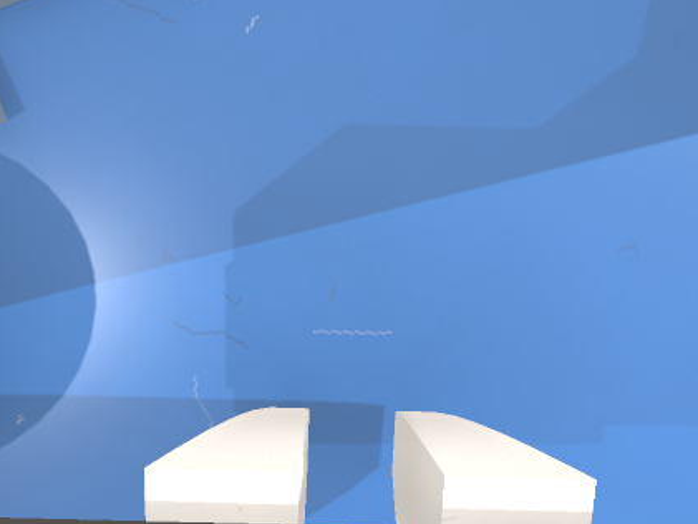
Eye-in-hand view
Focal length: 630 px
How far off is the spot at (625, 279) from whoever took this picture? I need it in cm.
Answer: about 11.2 cm
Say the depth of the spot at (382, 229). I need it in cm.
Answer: about 10.8 cm
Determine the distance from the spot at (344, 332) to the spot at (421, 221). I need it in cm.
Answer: about 2.4 cm
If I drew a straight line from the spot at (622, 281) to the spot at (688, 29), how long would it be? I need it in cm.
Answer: about 4.3 cm
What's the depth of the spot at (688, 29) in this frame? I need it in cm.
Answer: about 10.1 cm
